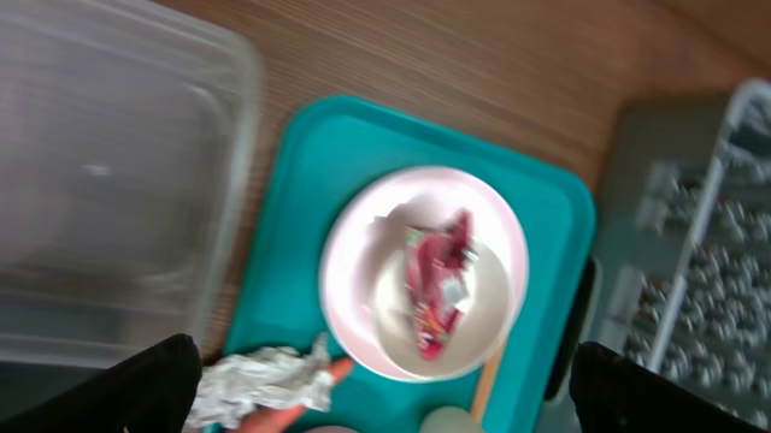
### Assuming the fingertips can cover 10 centimeters in a straight line, is the white bowl at column 422, row 194 too far for them to reach?
Options: Yes | No
Yes

### Across the image, toward the white bowl at column 422, row 194, which way does the white tissue at column 274, row 379 need to go? Left or right?
Options: right | left
right

### If someone slid the white tissue at column 274, row 379 over to the white bowl at column 422, row 194, would it travel up or down in the frame?
Options: down | up
up

### Quick one: is the gripper right or left of the teal tray at column 352, row 140 in the frame?
Options: left | right
right

### With the white tissue at column 274, row 379 as the fixed target, is the teal tray at column 352, row 140 moved down or up in the image?
Options: down | up
down

